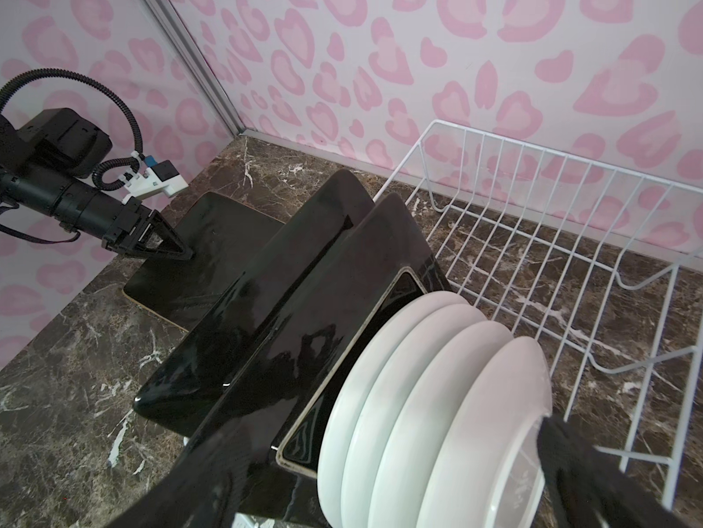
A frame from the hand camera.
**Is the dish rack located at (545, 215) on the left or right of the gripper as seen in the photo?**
Right.

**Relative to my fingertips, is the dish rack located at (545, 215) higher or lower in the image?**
Higher.

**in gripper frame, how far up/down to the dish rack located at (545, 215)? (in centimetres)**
5.0 centimetres down.

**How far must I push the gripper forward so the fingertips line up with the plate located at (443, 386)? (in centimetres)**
7.3 centimetres.

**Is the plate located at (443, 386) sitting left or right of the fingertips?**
Right.

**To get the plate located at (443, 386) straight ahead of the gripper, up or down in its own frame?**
Down.

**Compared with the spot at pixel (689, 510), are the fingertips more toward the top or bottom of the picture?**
Top.

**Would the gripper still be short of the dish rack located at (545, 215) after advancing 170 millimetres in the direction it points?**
Yes.

